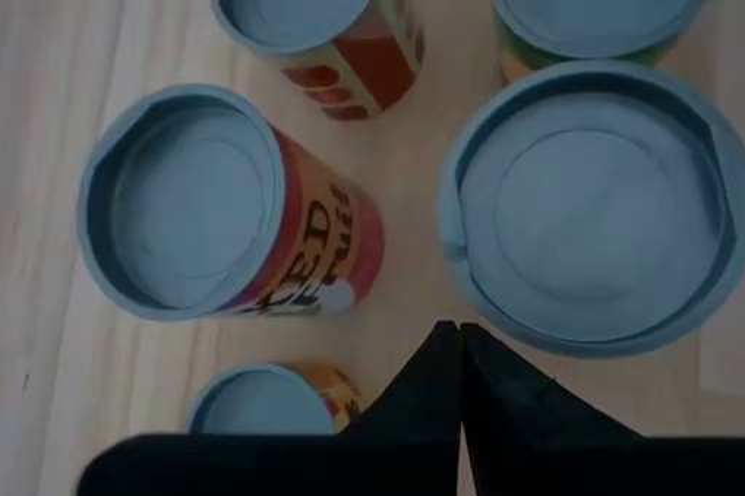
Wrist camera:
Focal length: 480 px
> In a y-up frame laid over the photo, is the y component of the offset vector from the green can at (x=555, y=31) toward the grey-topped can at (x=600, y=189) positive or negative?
negative
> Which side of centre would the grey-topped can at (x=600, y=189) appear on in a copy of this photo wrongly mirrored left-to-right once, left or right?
left
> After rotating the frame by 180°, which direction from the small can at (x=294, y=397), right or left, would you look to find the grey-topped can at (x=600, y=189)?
left
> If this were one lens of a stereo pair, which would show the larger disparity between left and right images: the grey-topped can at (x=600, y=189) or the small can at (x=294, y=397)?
the grey-topped can
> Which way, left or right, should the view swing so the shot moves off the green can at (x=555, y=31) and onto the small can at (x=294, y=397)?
left
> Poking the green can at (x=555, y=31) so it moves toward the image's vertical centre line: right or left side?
right
